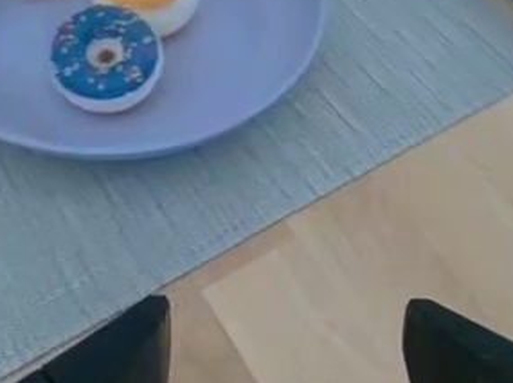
[request] If the camera pans right, does the blue donut leave the frame later or earlier than whatever is at the centre right now?
[reply] earlier
[request] If this photo were mirrored left to right, would the blue donut end up on the right half?
[reply] yes
